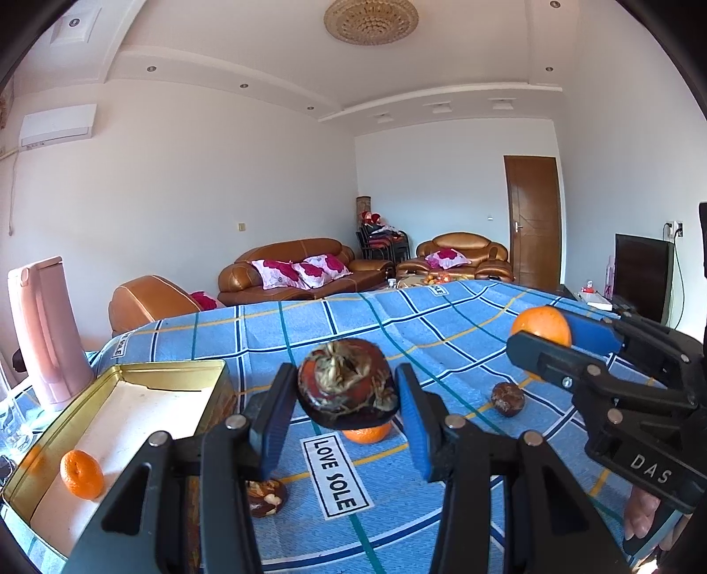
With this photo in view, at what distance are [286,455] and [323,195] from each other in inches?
157.84

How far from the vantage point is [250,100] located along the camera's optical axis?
2.49 m

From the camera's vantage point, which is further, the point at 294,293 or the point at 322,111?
the point at 322,111

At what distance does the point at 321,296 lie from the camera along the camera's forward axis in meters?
2.49

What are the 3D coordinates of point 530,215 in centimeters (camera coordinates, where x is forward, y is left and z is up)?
(325.3, -280.1, 131.9)

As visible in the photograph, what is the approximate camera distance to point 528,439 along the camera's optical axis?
6.1 centimetres

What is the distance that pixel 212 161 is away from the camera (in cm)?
232.0

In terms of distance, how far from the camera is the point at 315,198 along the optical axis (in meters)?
3.69

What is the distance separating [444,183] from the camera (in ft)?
12.38

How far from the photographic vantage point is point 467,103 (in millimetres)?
2789

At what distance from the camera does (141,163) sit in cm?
167.5

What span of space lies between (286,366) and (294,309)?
34.8cm

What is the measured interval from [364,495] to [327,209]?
4071 millimetres

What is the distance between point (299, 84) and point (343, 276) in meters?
2.50

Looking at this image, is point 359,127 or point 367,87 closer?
point 367,87

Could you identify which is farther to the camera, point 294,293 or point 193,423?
point 294,293

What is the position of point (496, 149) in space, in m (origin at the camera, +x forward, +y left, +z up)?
(3.199, -2.335, 2.364)

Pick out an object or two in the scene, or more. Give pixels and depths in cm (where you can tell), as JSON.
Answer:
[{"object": "blue checked cloth", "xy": [441, 319], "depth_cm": 45.4}, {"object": "gold tin", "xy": [164, 369], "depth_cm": 28.8}, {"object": "dark brown-red fruit", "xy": [347, 379], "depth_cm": 10.1}, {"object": "tangerine", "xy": [82, 475]}]
